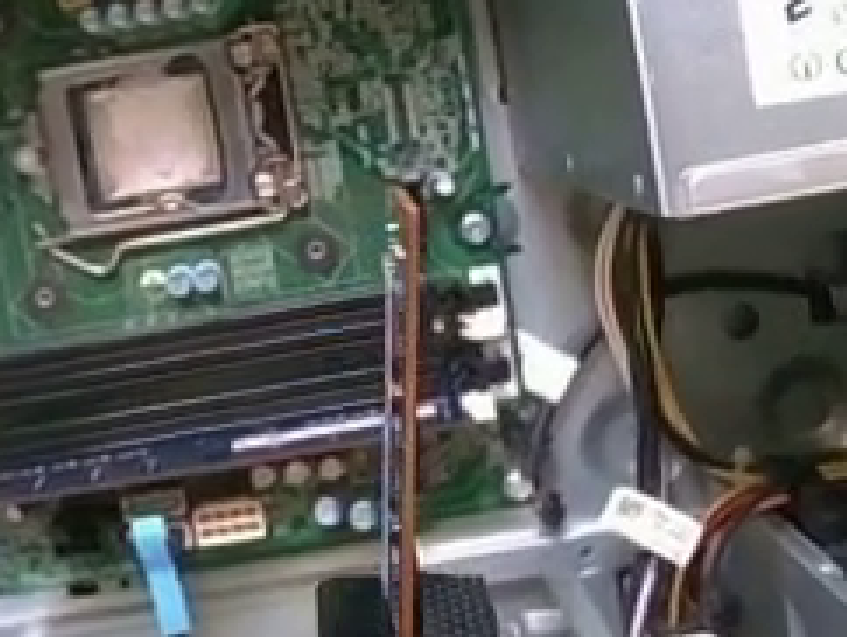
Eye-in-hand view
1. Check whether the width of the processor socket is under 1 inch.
nope
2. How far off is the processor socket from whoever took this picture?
14.6 inches
